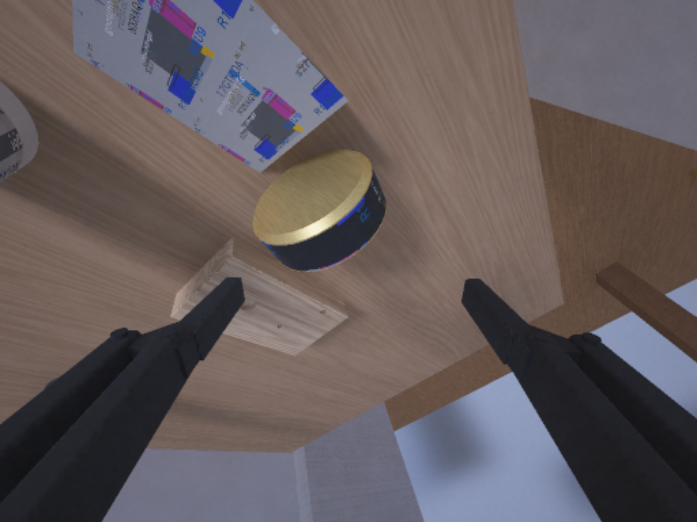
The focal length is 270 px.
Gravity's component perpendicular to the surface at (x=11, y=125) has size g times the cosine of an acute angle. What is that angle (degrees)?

89°

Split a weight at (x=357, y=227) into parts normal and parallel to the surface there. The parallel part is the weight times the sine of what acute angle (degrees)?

24°

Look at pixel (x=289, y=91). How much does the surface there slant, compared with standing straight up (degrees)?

55°

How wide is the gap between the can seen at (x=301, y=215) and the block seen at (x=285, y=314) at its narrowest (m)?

0.036m

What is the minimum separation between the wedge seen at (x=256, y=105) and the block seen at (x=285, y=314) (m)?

0.061m

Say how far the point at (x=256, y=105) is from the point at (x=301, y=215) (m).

0.062m

